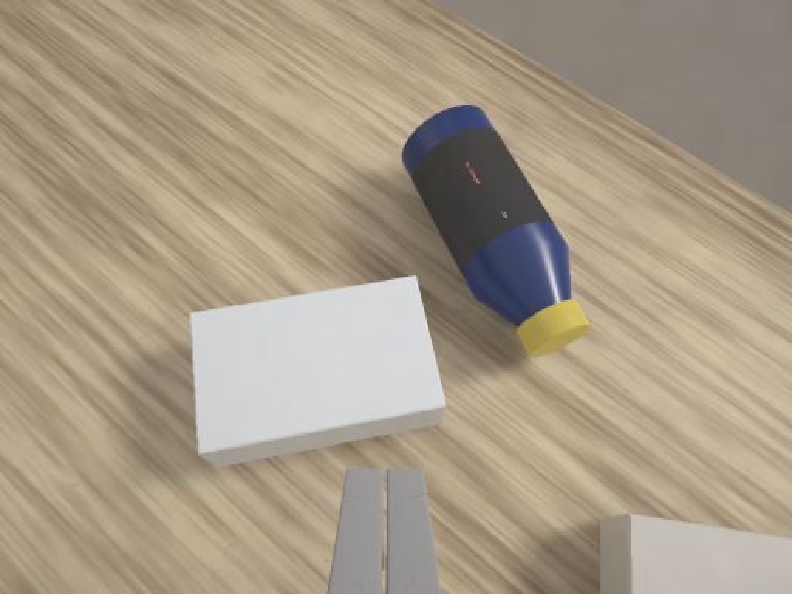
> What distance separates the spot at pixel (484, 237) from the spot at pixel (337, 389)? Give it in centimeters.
9
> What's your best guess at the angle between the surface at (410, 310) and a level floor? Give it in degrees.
0
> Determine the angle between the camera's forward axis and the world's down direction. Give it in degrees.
24
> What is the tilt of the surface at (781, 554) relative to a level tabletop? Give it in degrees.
0
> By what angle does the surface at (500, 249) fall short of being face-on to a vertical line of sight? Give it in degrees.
30
